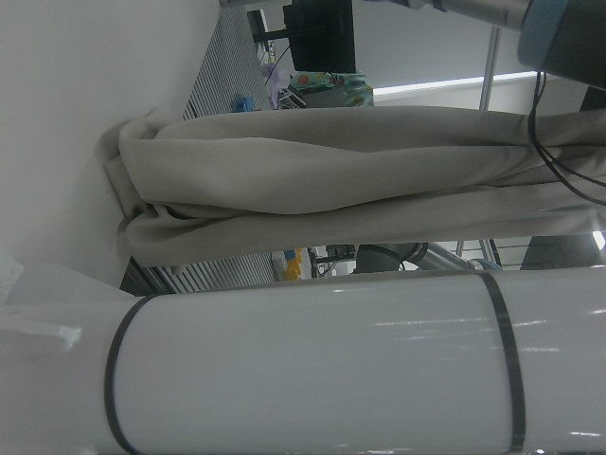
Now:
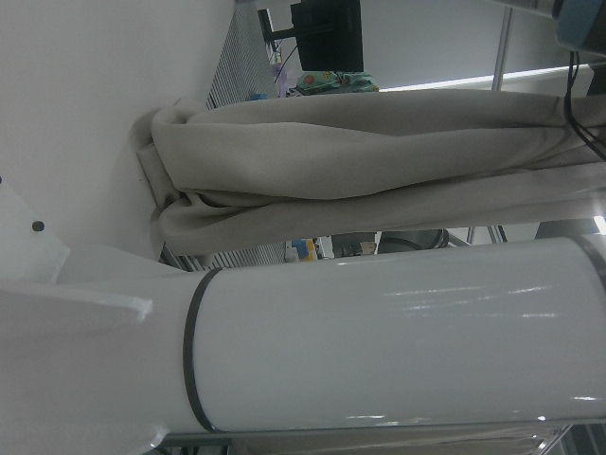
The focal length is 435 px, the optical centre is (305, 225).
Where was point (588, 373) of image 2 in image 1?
[481, 415]
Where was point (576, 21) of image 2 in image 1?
[536, 43]
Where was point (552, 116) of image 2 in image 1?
[516, 134]
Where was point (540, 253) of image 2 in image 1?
[448, 293]
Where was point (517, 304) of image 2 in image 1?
[418, 345]
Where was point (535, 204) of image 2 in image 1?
[495, 222]
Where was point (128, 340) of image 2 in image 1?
[55, 368]
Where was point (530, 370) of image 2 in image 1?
[427, 409]
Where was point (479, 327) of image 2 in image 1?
[381, 366]
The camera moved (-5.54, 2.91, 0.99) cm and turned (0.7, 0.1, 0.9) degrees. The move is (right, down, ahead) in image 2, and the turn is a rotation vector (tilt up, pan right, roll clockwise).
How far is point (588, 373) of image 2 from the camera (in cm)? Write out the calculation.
In image 1: (481, 415)
Lens distortion: small
Corrected for the turn = (481, 415) rotated by (-0.7, -0.1, -0.9) degrees = (484, 418)
Parallax in x = 484 − 588 = -104 px
Pixels from centre = 484 − 305 = 179 px
Depth = (focal length × move right − pixels from centre × move ahead) ÷ parallax = (435 × (-5.54) − 179 × 0.99) ÷ (-104) = (-2409.9 − 177.21) ÷ (-104) = -2587.11 ÷ (-104) = 24.9 cm
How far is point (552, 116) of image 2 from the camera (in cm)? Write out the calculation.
In image 1: (516, 134)
Lens distortion: small
Corrected for the turn = (516, 134) rotated by (-0.7, -0.1, -0.9) degrees = (513, 136)
Parallax in x = 513 − 552 = -39 px
Pixels from centre = 513 − 305 = 208 px
Depth = (focal length × move right − pixels from centre × move ahead) ÷ parallax = (435 × (-5.54) − 208 × 0.99) ÷ (-39) = (-2409.9 − 205.92) ÷ (-39) = -2615.82 ÷ (-39) = 67.1 cm
